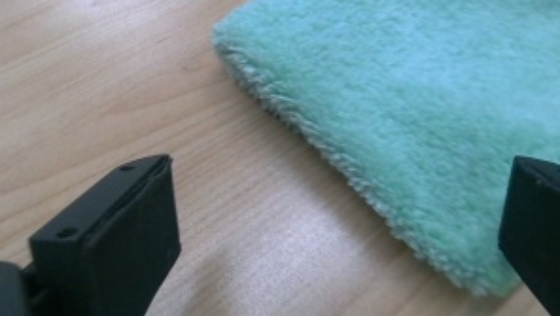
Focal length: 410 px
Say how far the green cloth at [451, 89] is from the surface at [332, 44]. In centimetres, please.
Roughly 4.1 centimeters.
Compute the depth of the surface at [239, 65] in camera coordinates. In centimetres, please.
Close to 14.0 centimeters.
